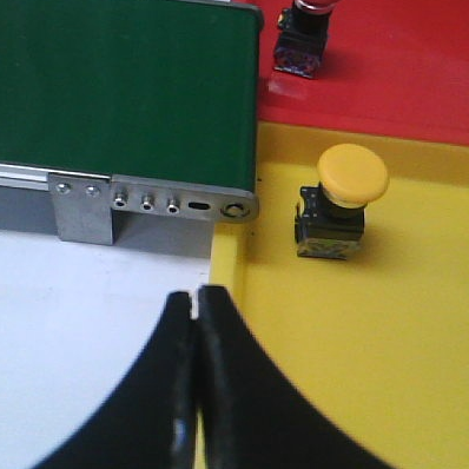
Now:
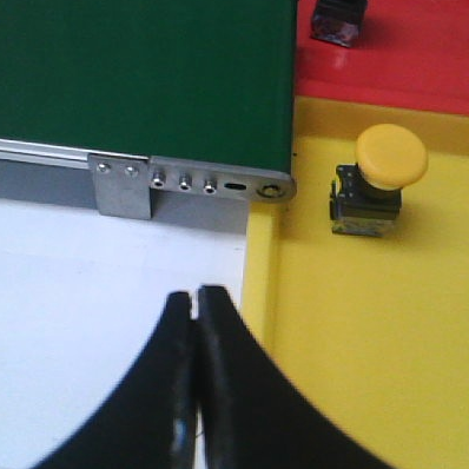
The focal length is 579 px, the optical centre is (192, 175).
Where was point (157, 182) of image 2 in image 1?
[118, 201]
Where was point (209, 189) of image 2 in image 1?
[172, 208]
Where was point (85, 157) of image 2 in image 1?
[45, 177]
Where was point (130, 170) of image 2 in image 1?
[91, 190]
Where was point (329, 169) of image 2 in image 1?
[293, 192]
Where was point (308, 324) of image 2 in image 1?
[274, 349]
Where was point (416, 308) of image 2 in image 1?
[383, 331]
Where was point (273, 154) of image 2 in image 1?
[237, 174]
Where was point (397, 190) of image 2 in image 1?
[360, 208]
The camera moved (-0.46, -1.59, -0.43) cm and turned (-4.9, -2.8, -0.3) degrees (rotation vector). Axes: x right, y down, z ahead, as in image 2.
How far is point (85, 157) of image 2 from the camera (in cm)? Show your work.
In image 1: (45, 177)
Lens distortion: small
Without the rotation = (45, 177) rotated by (4.9, 2.8, 0.3) degrees = (74, 127)
Disparity in y = 127 − 157 = -30 px
Pixels from centre = 127 − 175 = -48 px
Depth = (focal length × move down − pixels from centre × move ahead) ÷ disparity = (579 × (-1.59) − (-48) × (-0.43)) ÷ (-30) = (-920.61 − 20.64) ÷ (-30) = -941.25 ÷ (-30) = 31.4 cm
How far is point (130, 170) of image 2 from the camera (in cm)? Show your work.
In image 1: (91, 190)
Lens distortion: small
Without the rotation = (91, 190) rotated by (4.9, 2.8, 0.3) degrees = (120, 140)
Disparity in y = 140 − 170 = -30 px
Pixels from centre = 140 − 175 = -35 px
Depth = (focal length × move down − pixels from centre × move ahead) ÷ disparity = (579 × (-1.59) − (-35) × (-0.43)) ÷ (-30) = (-920.61 − 15.05) ÷ (-30) = -935.66 ÷ (-30) = 31.2 cm
